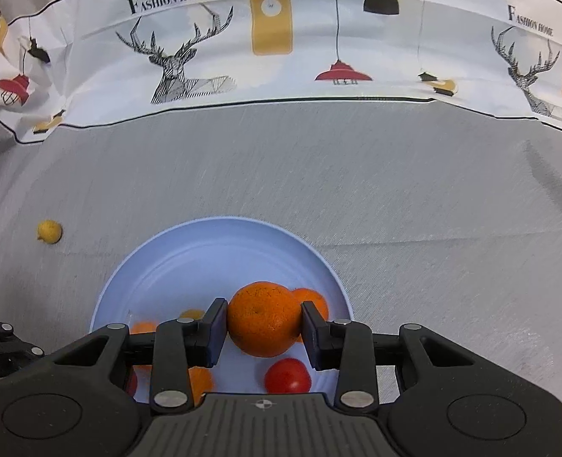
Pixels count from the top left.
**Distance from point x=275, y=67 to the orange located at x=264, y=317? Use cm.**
40.2

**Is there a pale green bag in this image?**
No.

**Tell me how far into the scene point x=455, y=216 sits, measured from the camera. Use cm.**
27.9

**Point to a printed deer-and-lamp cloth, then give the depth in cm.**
x=268, y=47, 42.5cm

